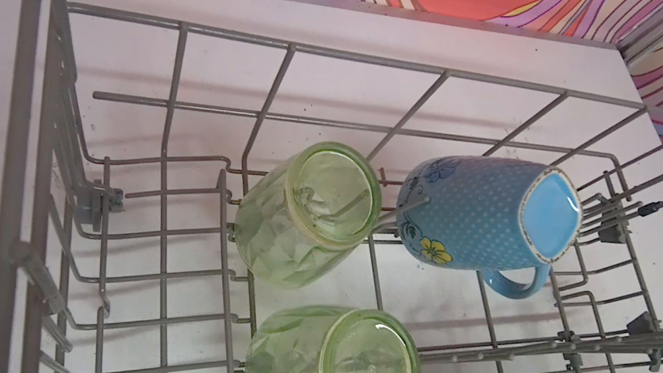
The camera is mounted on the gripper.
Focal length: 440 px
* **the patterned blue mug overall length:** 4.5 in
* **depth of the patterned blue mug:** 10.9 in
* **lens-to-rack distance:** 13.8 in
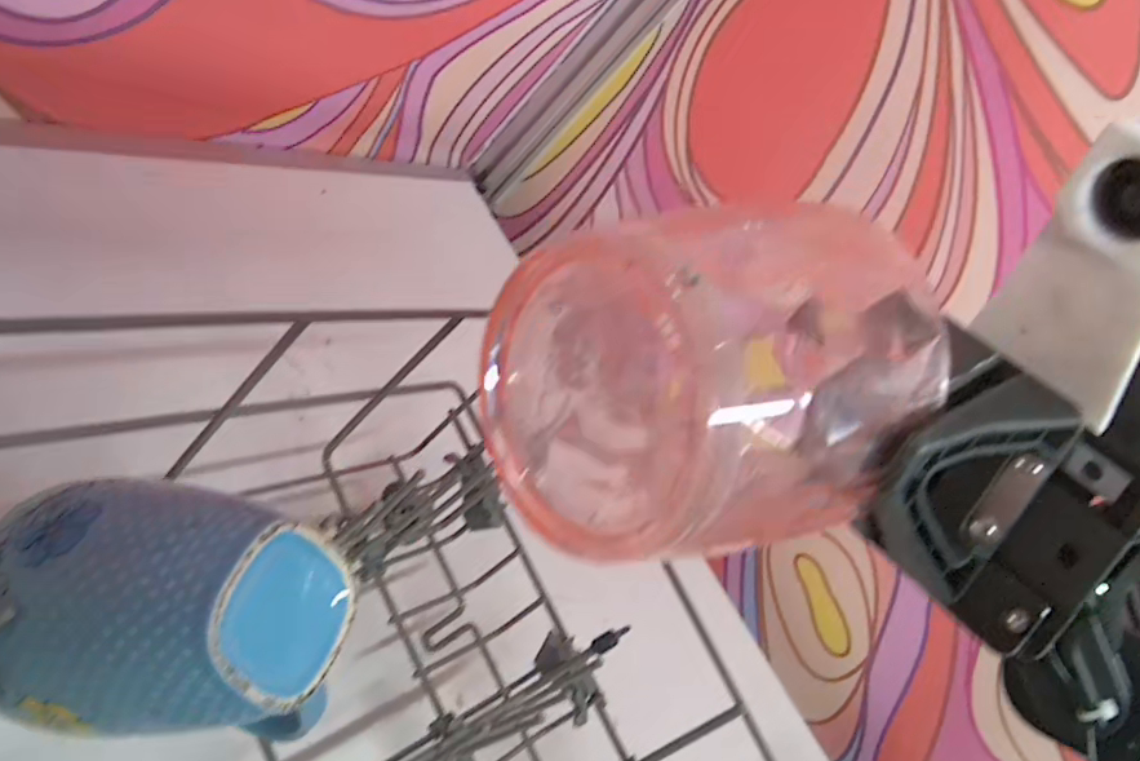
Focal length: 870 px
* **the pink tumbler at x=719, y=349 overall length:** 4.4 in
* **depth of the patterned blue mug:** 9.9 in
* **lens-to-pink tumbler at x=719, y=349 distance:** 6.4 in
